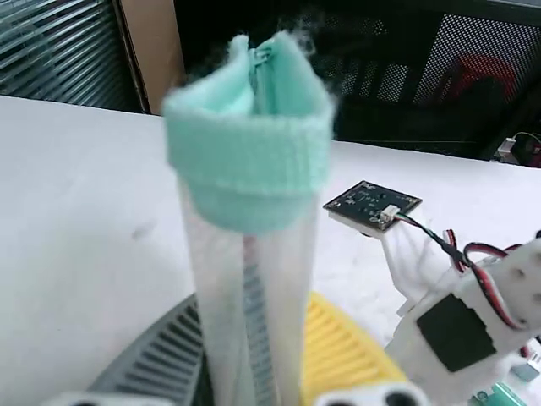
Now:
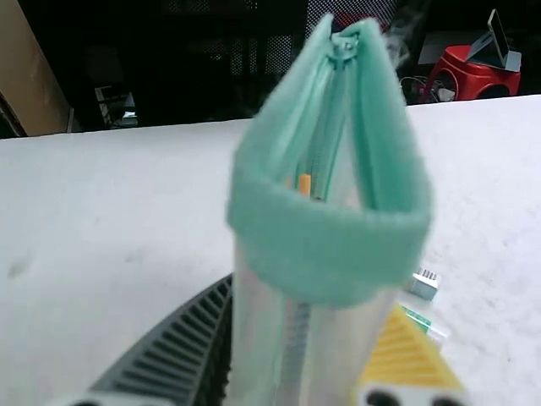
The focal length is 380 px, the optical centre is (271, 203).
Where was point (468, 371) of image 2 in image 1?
out of view
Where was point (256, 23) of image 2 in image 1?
[380, 48]
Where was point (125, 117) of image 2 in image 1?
hidden
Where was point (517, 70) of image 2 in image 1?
out of view
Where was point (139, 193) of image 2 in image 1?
hidden
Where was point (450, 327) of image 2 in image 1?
out of view
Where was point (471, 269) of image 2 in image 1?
out of view
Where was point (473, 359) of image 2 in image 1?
out of view
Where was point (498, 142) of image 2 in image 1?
out of view
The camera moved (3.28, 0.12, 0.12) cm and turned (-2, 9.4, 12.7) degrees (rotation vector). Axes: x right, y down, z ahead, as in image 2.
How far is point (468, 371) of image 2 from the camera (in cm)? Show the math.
In image 1: out of view, so can't triangulate
Depth ≈ 27.5 cm
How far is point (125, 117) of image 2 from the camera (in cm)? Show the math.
In image 1: hidden, so can't triangulate
Depth ≈ 79.8 cm
